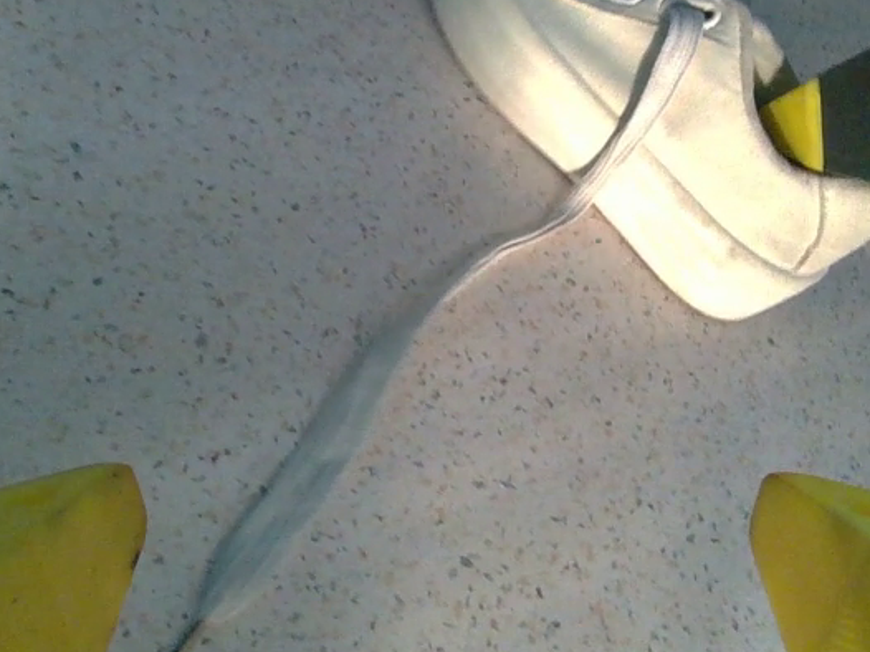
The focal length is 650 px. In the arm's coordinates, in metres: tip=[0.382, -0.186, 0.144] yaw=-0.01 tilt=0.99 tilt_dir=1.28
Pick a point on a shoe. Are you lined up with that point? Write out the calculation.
Shoe: pixel (548, 12)
Going straight down, the gripper lands at: (291, 547)
Offset right in the picture ≈ 0.081 m
Offset up in the picture ≈ 0.216 m
Picture right, in the arm's axes = (cos(yaw), sin(yaw)) = (cos(-0.01), sin(-0.01)) = (1.000, -0.010)
Picture up, in the arm's axes = (-sin(yaw), cos(yaw)) = (0.010, 1.000)
Move = offset right * picture right + offset up * picture up = 0.081 * (1.000, -0.010) + 0.216 * (0.010, 1.000) = (0.083, 0.215) m
New position = tip + move = (0.382, -0.186) + (0.083, 0.215) = (0.465, 0.029) m
Length of the move = sqrt(0.083^2 + 0.215^2) = 0.230 m
Lined up (within 0.02 m)? 0.230 >= 0.02, so no
